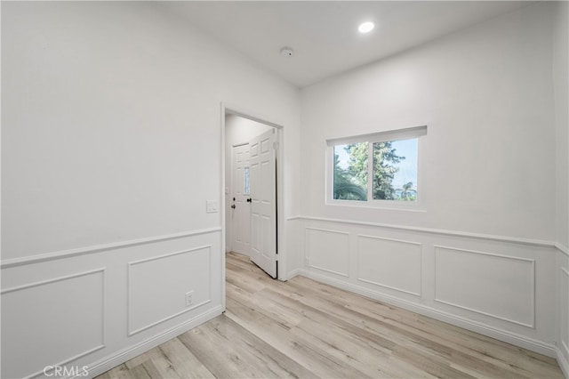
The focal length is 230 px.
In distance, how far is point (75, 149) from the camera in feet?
4.88

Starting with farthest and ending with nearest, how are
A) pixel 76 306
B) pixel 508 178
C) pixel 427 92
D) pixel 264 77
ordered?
pixel 264 77 → pixel 427 92 → pixel 508 178 → pixel 76 306

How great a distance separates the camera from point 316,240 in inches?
127

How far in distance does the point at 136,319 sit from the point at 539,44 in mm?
3898

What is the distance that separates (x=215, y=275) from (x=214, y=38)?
241 centimetres

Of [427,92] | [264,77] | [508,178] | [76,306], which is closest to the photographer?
[76,306]

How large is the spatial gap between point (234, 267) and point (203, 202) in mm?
1892

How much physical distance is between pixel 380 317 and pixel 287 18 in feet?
9.85

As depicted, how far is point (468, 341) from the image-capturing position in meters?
1.95

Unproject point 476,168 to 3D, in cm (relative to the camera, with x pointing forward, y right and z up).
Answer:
(208, 178, 19)

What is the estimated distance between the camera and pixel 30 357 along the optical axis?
52.7 inches

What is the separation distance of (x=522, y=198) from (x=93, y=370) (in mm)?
3523

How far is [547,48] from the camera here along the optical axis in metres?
1.79

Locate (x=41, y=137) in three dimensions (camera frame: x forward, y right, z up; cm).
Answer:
(137, -148, 32)

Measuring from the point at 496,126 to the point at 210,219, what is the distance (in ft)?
9.06

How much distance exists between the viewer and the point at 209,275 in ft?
7.38

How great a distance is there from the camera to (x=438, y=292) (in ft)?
7.43

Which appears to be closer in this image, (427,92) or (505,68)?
(505,68)

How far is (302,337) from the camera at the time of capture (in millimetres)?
1979

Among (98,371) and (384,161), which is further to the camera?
(384,161)

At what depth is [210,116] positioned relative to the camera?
2236 millimetres

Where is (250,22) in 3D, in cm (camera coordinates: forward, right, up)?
(207, -31, 153)

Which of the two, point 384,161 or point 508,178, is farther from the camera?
point 384,161
